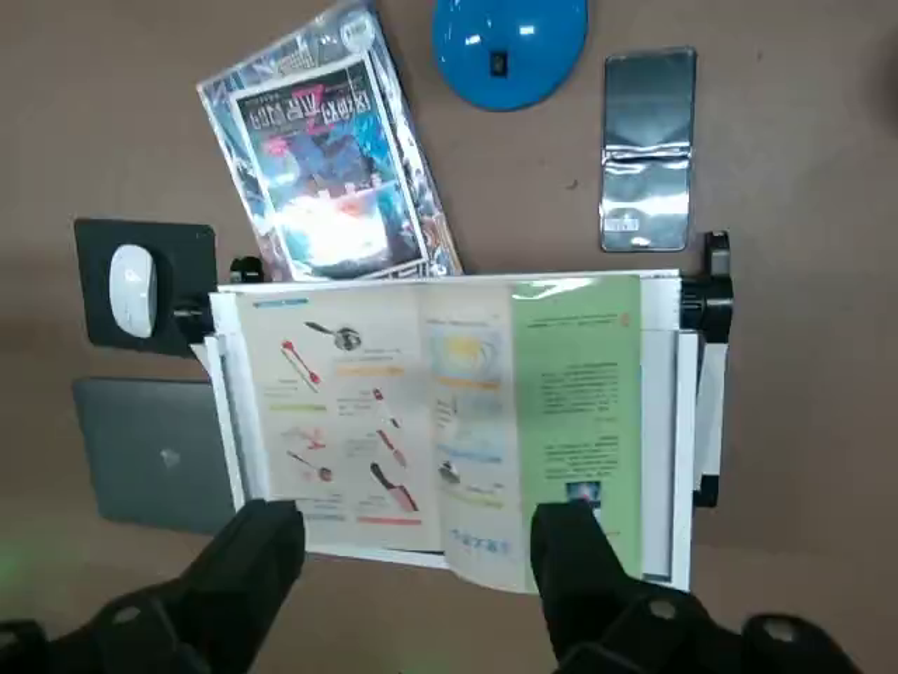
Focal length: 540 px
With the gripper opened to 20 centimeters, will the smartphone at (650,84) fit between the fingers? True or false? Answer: true
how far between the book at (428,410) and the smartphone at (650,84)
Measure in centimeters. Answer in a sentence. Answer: Taking depth into account, the book at (428,410) and the smartphone at (650,84) are 34 centimeters apart.
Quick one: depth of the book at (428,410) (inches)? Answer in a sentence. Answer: From the viewpoint of this photo, the book at (428,410) is 18 inches away.
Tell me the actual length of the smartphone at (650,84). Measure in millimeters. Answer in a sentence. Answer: Measured end to end, the smartphone at (650,84) is approximately 166 millimeters.
